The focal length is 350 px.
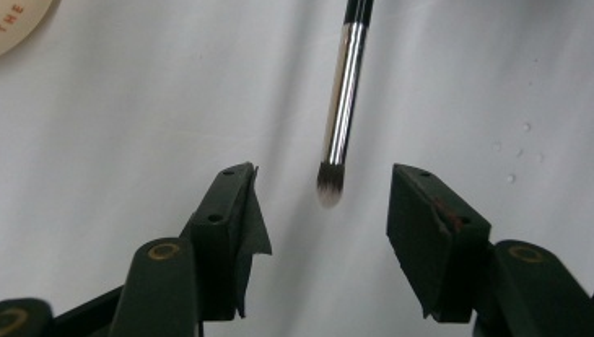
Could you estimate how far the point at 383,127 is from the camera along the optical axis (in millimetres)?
148

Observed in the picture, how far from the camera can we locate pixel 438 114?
5.85 inches

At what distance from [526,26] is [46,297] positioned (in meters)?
0.232

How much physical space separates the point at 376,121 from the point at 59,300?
156 millimetres

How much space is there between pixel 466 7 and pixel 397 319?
134 mm

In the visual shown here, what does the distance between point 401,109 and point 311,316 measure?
0.315 feet

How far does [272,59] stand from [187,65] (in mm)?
35

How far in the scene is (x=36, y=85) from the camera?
141mm

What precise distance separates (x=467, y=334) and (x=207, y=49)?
6.52 inches

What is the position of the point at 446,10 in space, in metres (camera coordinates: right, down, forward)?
(0.061, -0.064, 0.146)

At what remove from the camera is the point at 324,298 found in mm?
152

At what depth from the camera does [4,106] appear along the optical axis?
141mm

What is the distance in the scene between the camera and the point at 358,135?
0.148m

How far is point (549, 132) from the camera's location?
0.495 ft

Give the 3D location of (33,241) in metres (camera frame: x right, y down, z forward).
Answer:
(-0.112, 0.031, 0.145)

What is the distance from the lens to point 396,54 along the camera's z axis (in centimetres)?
14.6

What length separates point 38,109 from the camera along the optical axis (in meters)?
0.141

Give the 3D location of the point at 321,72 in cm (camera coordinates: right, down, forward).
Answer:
(1.0, -3.9, 14.5)
